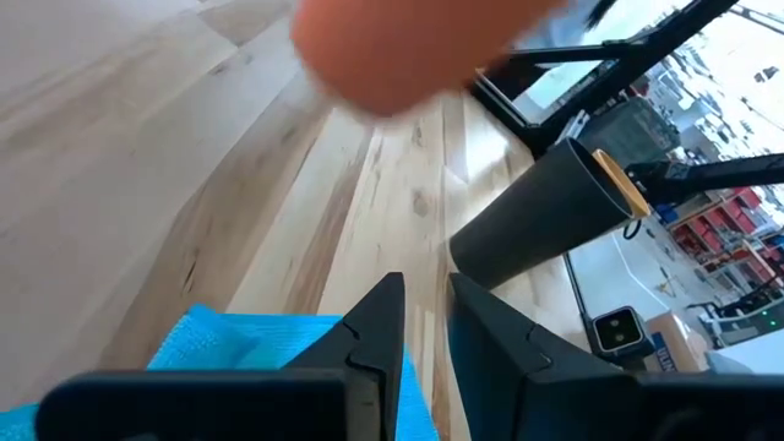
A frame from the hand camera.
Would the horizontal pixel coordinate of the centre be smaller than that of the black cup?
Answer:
yes
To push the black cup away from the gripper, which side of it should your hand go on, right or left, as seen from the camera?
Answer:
left
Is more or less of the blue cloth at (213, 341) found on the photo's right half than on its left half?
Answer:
less
